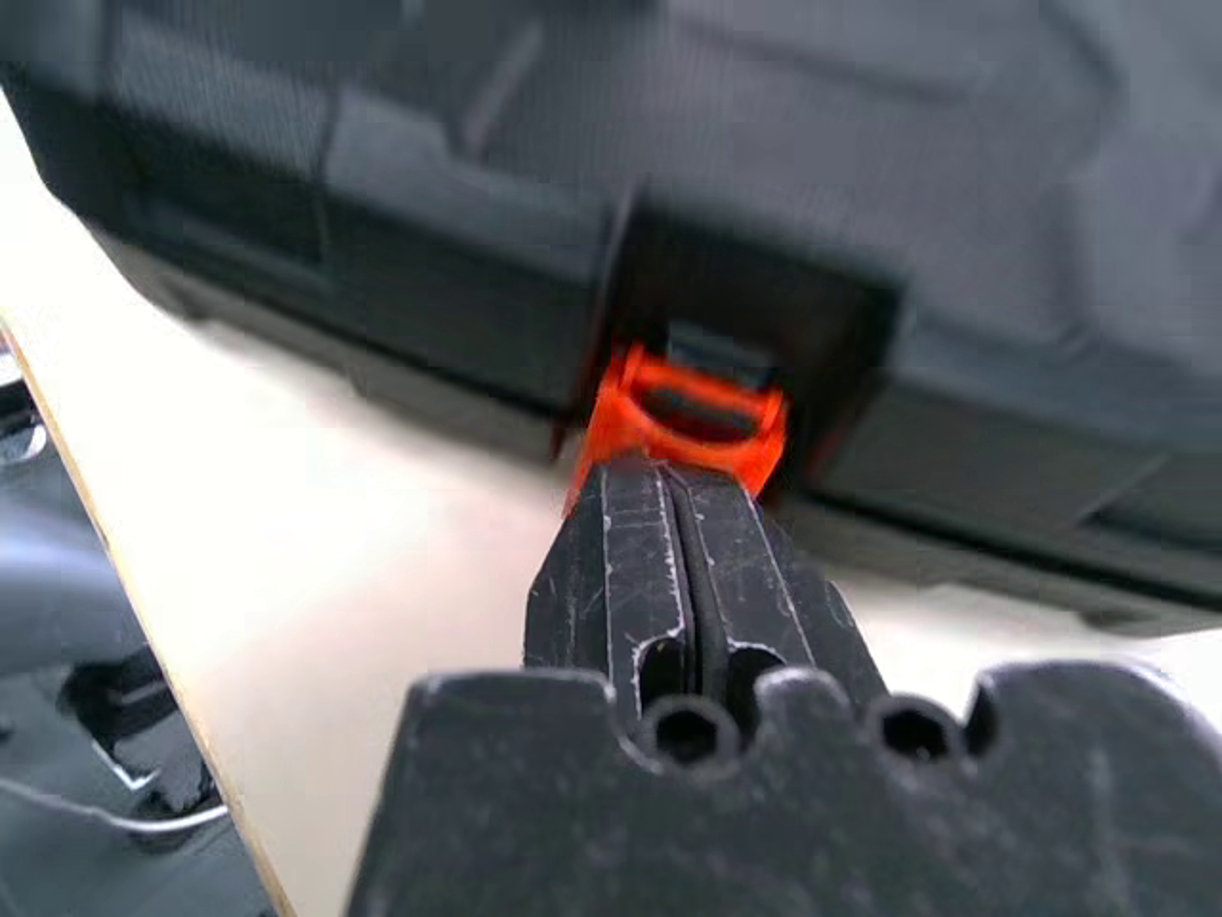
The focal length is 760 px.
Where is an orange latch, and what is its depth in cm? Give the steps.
Location: (669, 411)
Edges: (591, 422), (771, 472)
Size in the image = √((771 − 591)² + (472 − 422)²) = 187 px
True size ≈ 2.6 cm
Distance from the camera = focal length × true size / size in the image = 760 × 2.6 / 187 = 10.6 cm
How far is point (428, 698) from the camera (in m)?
0.053
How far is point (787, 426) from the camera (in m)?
0.110
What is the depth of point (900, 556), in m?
0.124
